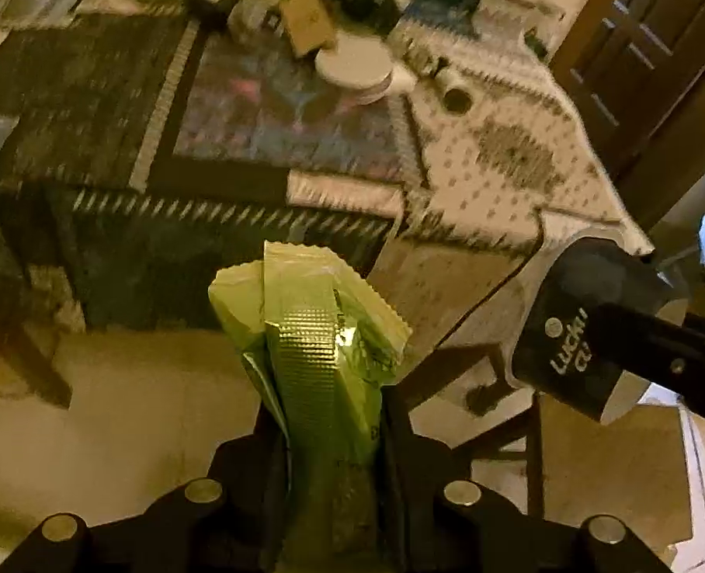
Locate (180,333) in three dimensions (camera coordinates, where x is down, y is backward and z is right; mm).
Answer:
(105, -1016, -383)

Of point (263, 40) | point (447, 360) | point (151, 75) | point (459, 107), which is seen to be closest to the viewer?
point (151, 75)

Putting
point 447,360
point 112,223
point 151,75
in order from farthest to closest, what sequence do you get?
point 447,360
point 151,75
point 112,223

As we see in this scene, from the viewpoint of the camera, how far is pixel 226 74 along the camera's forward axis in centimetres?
38.3

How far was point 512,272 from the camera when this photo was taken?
416 mm

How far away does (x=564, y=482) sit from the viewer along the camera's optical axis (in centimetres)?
58.3

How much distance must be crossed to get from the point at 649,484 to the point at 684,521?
0.389 ft

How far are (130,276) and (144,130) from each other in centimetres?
12.6

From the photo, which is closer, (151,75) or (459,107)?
(151,75)

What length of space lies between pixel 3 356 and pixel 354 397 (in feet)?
2.502

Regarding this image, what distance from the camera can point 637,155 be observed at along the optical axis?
1698mm

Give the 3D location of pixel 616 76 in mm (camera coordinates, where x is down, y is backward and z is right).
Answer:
(-907, -1705, 1156)

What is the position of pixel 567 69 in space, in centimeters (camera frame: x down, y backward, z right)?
(-57.0, -107.8, 57.2)

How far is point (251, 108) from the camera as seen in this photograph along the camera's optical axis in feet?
1.204

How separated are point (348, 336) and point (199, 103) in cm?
32.7

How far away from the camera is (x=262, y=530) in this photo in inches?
2.70

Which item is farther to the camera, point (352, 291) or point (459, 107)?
point (459, 107)

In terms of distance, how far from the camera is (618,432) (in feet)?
2.141

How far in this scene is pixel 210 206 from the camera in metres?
0.319

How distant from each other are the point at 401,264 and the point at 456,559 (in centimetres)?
33.1

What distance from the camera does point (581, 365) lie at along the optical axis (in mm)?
150

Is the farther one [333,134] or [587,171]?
[587,171]

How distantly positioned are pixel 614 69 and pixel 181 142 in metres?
2.052
